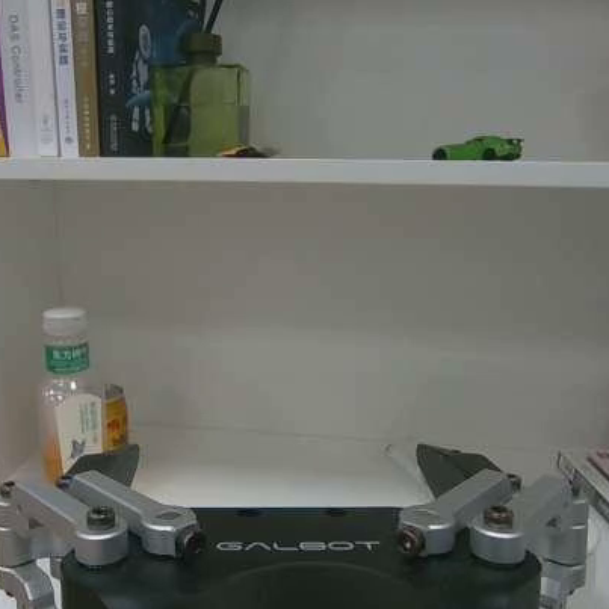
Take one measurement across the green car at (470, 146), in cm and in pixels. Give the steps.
Real size ≈ 7.6 cm
Endpoints: (437, 146), (522, 148)
Size in pixels = √((522 - 437)² + (148 - 146)²) = 85 px
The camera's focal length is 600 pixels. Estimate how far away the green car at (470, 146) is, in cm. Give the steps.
Depth = focal length · real size / size in pixels = 600 · 7.6 / 85 = 53.6 cm
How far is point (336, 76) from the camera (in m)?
0.666
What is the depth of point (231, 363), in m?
0.766
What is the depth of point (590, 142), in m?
0.644
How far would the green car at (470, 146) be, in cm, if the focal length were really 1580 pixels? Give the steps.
Depth = focal length · real size / size in pixels = 1580 · 7.6 / 85 = 141.3 cm
